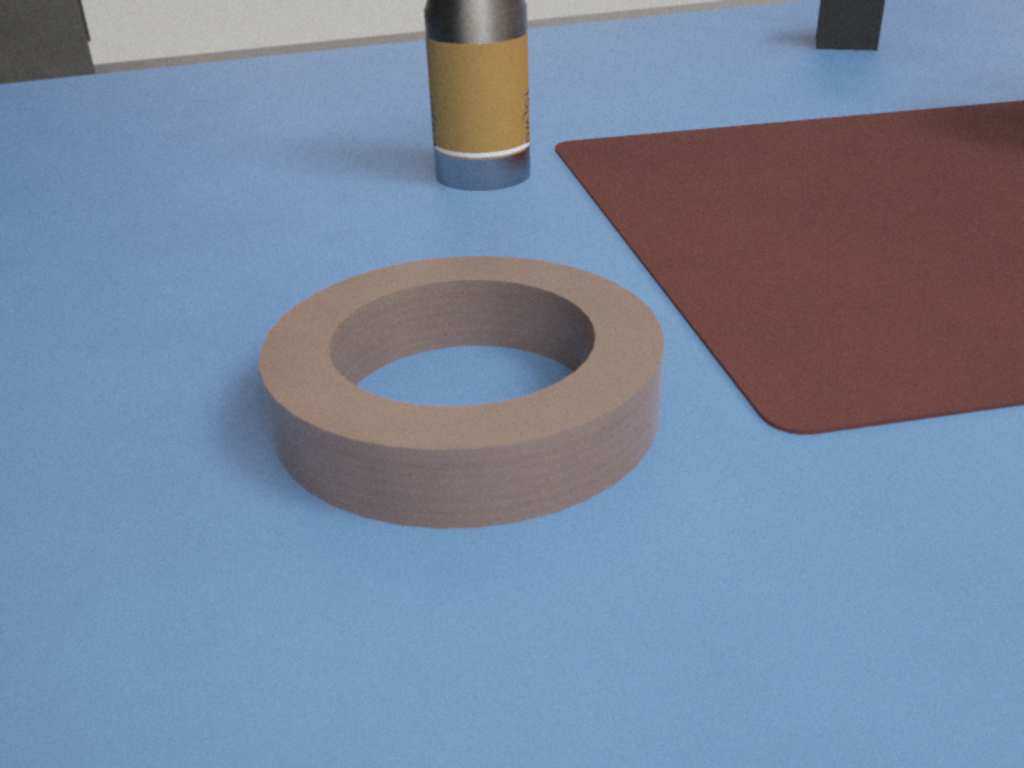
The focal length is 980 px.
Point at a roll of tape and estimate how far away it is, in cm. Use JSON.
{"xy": [472, 444], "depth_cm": 23.4}
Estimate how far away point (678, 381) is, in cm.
30.3
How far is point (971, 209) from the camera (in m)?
0.413
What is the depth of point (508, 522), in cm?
24.5
